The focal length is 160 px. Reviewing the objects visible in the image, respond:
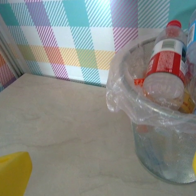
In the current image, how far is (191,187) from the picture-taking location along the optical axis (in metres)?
0.373

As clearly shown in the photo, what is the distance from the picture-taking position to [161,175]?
1.264 ft

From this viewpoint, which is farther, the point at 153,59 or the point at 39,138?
the point at 39,138

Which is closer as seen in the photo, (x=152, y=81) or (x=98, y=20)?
(x=152, y=81)

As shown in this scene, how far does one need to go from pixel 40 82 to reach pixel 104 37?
0.421 metres

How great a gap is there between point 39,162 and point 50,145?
5.9 centimetres

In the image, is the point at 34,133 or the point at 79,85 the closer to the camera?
the point at 34,133

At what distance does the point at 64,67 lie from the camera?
776mm

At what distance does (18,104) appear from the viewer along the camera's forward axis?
28.79 inches

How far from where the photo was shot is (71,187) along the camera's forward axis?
42.9cm

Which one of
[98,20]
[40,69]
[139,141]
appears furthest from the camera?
[40,69]

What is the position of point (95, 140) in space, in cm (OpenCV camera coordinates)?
(-0.6, 13.7, 52.1)

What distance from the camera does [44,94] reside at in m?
0.753

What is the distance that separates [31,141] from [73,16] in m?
0.460

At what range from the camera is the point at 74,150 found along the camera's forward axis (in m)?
0.509

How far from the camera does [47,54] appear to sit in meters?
0.768

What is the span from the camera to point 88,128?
563 millimetres

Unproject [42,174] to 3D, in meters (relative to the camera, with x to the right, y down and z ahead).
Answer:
(-0.157, 0.219, 0.470)

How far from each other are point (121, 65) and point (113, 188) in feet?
1.017

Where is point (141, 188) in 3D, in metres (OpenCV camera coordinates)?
(0.109, 0.226, 0.393)

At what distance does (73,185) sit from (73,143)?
13.0 cm

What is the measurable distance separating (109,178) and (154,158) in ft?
0.467

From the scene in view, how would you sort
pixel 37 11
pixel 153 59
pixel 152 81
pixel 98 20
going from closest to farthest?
pixel 152 81, pixel 153 59, pixel 98 20, pixel 37 11
